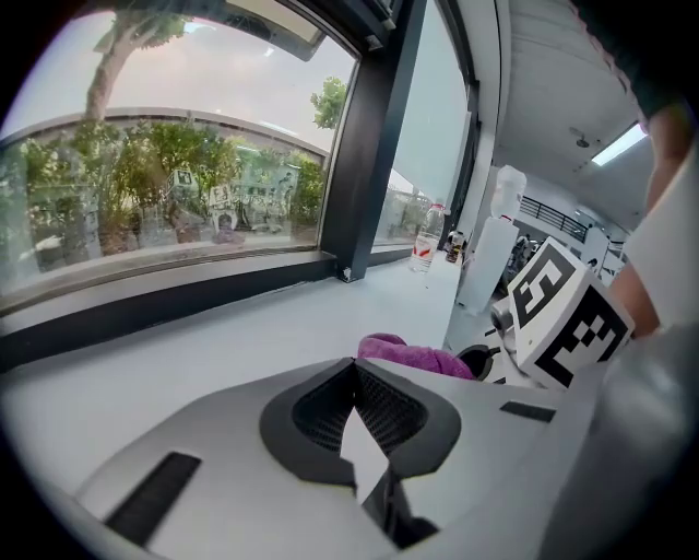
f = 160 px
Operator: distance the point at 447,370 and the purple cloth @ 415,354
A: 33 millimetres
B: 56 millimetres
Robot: A
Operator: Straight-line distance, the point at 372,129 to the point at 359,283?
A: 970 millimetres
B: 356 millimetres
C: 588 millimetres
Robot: B
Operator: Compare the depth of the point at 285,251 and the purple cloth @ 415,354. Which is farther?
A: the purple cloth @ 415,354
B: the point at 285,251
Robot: B
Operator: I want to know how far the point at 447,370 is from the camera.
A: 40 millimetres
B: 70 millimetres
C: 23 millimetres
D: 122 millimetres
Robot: D
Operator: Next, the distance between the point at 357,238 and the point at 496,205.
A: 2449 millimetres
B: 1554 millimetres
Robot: B
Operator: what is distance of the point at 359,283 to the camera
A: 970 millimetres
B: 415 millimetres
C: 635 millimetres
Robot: B
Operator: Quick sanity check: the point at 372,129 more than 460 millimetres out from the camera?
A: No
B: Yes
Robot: A
